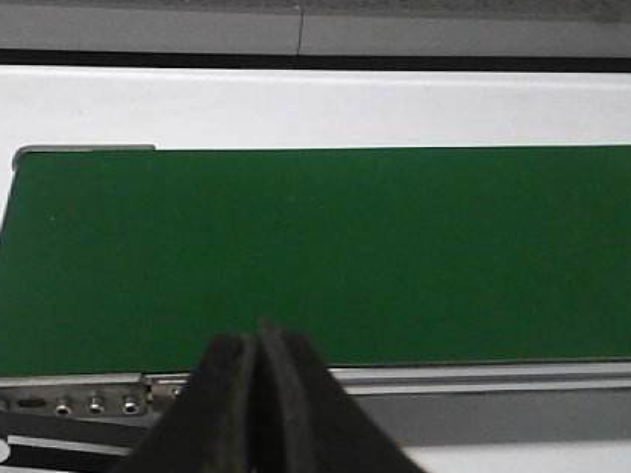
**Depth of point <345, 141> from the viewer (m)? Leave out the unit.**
0.558

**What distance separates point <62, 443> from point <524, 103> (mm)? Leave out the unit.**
449

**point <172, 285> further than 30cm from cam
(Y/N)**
Y

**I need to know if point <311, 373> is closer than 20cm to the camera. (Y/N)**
Y

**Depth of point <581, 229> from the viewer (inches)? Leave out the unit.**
16.3

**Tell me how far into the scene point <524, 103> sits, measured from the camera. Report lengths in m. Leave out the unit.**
0.612

